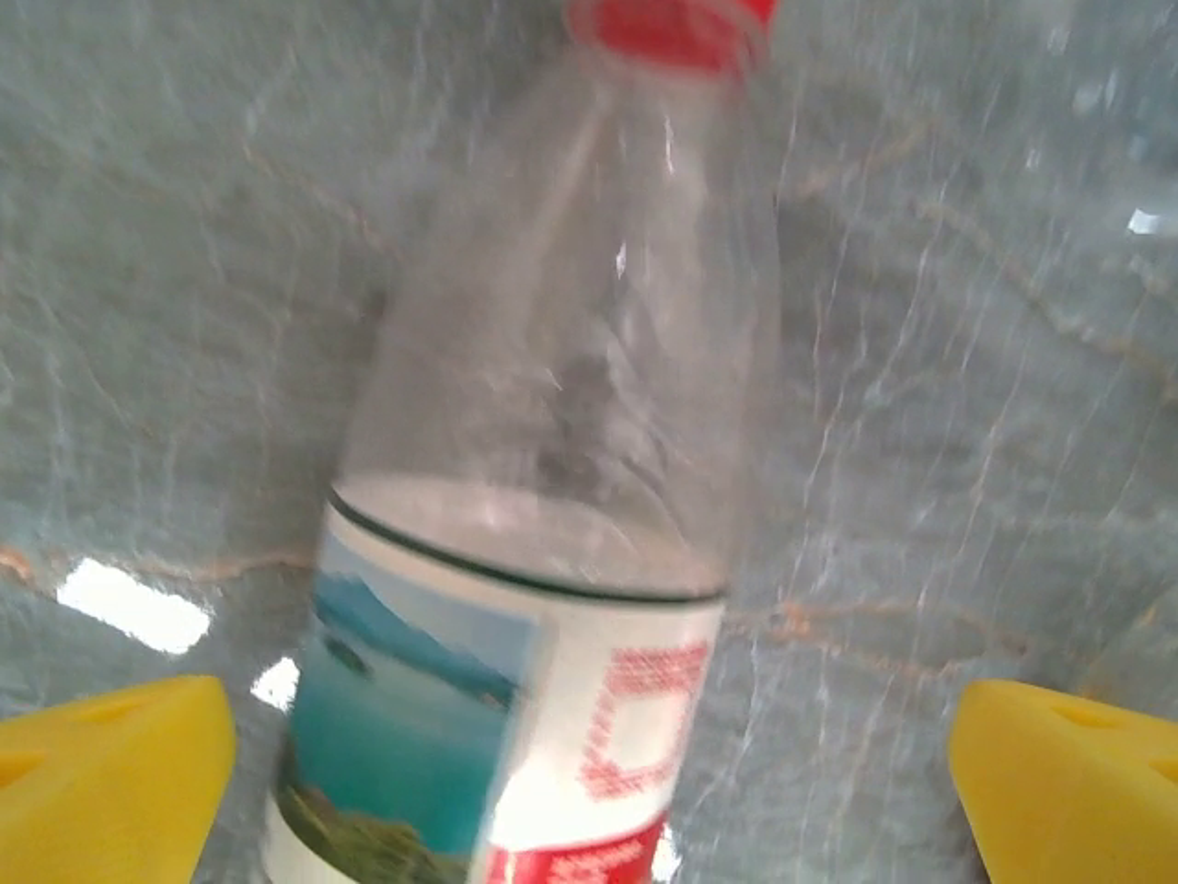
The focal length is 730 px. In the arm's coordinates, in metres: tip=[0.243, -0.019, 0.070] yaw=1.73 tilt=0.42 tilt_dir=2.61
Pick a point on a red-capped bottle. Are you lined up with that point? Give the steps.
Red-capped bottle: pixel (553, 461)
Going straight down, the gripper lands at: (510, 571)
Offset right in the image ≈ 0.010 m
Offset up in the image ≈ 0.024 m
Image right, in the arm's axes = (cos(yaw), sin(yaw)) = (cos(1.73), sin(1.73)) = (-0.159, 0.987)
Image up, in the arm's axes = (-sin(yaw), cos(yaw)) = (-0.987, -0.159)
Move = offset right * image right + offset up * image up = 0.010 * (-0.159, 0.987) + 0.024 * (-0.987, -0.159) = (-0.025, 0.006) m
New position = tip + move = (0.243, -0.019) + (-0.025, 0.006) = (0.218, -0.013) m
Length of the move = sqrt((-0.025)^2 + 0.006^2) = 0.026 m
Lined up (within 0.02 m)? 0.026 >= 0.02, so no
